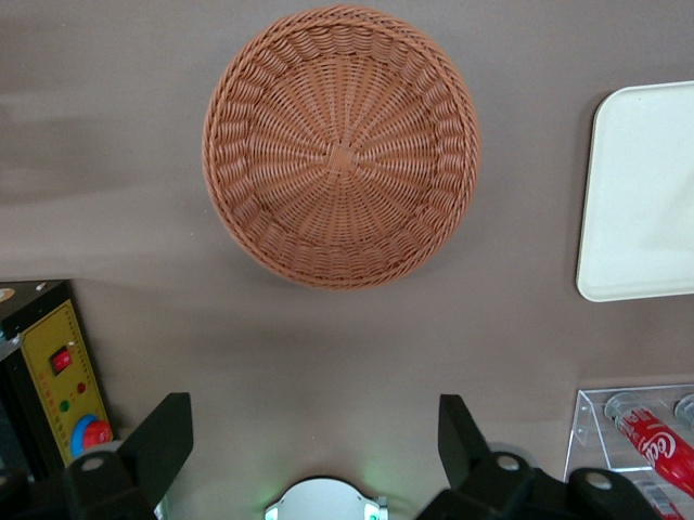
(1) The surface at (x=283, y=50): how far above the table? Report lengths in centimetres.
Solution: around 3.9cm
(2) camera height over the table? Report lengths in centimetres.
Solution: around 51.0cm
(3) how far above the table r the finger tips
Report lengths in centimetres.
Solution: around 37.6cm
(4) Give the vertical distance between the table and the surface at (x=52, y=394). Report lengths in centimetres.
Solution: around 9.5cm
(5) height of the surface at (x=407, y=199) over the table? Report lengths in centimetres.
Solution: around 1.6cm
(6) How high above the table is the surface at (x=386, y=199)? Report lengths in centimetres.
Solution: around 1.5cm
